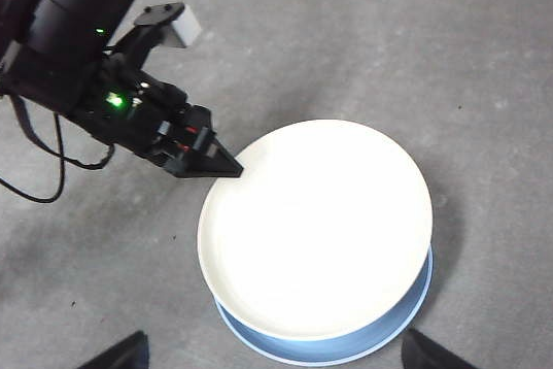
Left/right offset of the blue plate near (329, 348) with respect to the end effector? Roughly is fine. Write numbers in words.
Right: four centimetres.

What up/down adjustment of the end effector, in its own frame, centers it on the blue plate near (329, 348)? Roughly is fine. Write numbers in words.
Down: sixteen centimetres.

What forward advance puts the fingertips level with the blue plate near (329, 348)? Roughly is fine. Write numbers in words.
Twenty-two centimetres.

